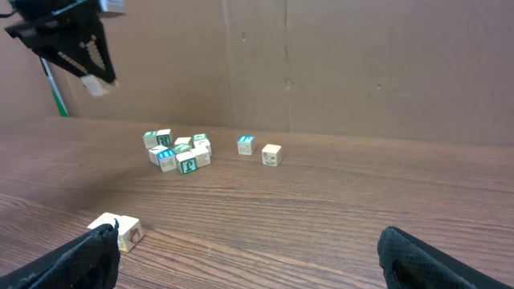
Q: If the green-faced cube at pixel (186, 160) slid steadily leftward across the picture while the letter cube at pixel (271, 151) stayed put, would their side-to-side gap shrink at first?
Options: yes | no
A: no
Q: If you trim the photo inward from its left edge, which gets cut off first, the letter cube at pixel (271, 151) or the green-faced cube at pixel (186, 160)?
Options: the green-faced cube | the letter cube
A: the green-faced cube
